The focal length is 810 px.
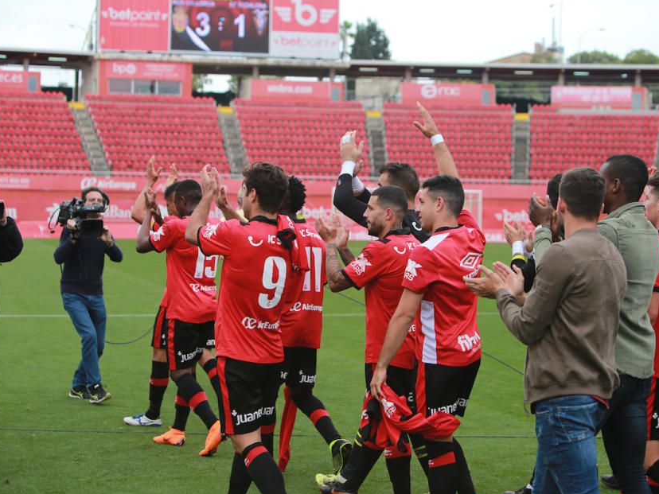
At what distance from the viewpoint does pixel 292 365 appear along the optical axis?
623 cm

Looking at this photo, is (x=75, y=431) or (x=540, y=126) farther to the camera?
(x=540, y=126)

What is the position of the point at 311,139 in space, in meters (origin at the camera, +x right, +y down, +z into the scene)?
(-0.85, -5.12, 38.67)

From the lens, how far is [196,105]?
39.6m

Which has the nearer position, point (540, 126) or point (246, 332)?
point (246, 332)

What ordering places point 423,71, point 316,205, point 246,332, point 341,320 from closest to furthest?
point 246,332, point 341,320, point 316,205, point 423,71

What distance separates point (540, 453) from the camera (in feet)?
13.0

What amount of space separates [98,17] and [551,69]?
25105 mm

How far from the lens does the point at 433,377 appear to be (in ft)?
16.4

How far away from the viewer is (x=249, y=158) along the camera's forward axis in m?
37.1

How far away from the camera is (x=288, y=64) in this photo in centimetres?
4248

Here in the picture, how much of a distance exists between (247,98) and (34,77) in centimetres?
1032

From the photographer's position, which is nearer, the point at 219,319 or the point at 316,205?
the point at 219,319

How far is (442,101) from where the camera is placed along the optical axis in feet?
140

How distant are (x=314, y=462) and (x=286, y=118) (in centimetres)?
3432

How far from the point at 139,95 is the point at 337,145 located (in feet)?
33.4

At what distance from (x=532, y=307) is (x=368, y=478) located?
119 inches

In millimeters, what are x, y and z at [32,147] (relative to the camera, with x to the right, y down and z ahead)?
(-12739, -4266, 35081)

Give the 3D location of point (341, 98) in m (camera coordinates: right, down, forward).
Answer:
(0.65, -7.87, 42.85)

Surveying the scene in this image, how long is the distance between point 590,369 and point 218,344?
2334mm

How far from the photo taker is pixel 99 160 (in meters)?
36.1

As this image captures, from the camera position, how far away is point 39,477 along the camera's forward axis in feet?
19.9

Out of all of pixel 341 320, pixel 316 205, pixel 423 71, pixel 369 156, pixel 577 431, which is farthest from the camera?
pixel 423 71
